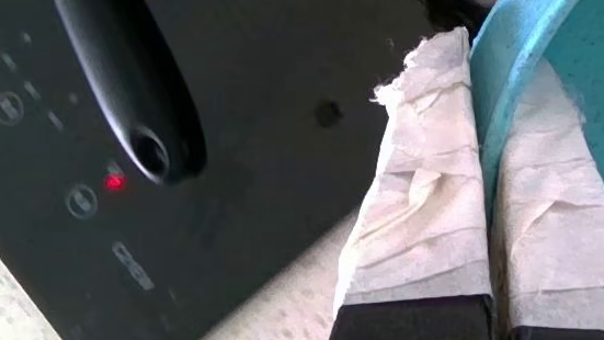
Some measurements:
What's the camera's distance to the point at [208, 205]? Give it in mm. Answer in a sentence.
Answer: The range from the camera to the point at [208, 205] is 287mm.
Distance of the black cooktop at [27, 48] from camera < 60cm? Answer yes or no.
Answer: yes
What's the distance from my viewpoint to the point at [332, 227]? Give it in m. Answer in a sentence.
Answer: The camera sees the point at [332, 227] at a depth of 0.278m.
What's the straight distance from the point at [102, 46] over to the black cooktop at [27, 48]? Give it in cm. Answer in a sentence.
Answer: The segment joining the point at [102, 46] and the black cooktop at [27, 48] has a length of 5.2cm.
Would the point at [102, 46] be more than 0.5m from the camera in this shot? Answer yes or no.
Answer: no
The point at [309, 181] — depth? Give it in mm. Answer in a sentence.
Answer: The camera sees the point at [309, 181] at a depth of 274mm.
